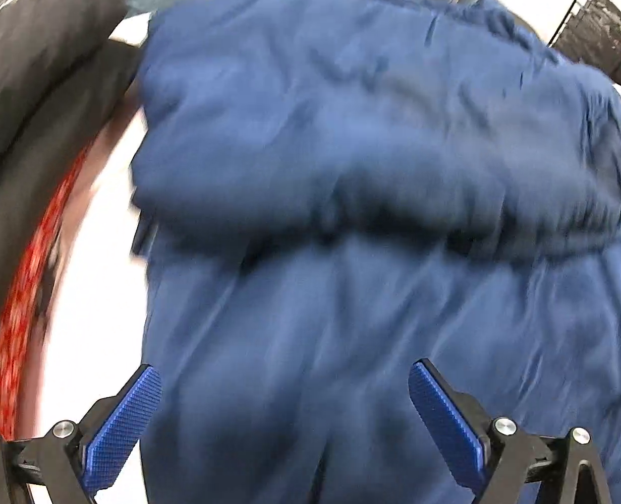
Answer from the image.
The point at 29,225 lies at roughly 14.1 centimeters from the camera.
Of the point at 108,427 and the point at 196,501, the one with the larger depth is the point at 196,501.
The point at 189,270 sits 17.2 centimeters from the camera.
